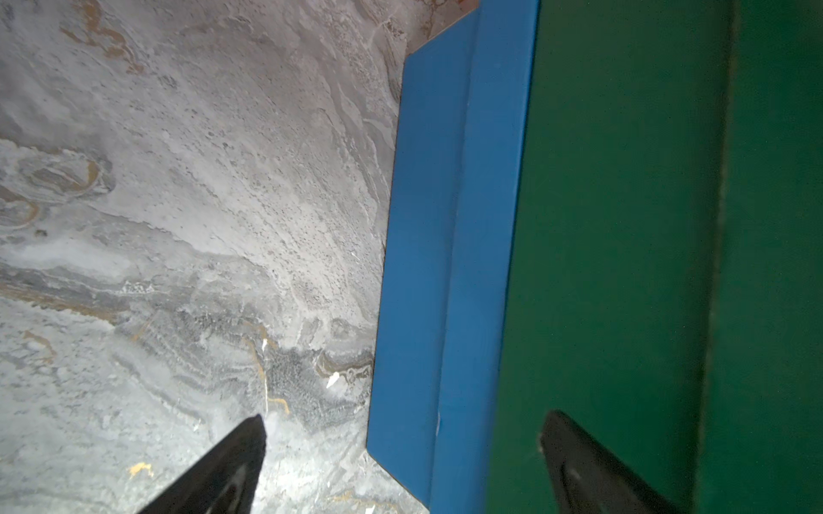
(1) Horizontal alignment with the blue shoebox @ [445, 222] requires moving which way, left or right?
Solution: Right.
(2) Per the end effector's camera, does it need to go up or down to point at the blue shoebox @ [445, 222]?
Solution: Up.
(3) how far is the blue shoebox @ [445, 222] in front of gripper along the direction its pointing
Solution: About 5.1 inches.
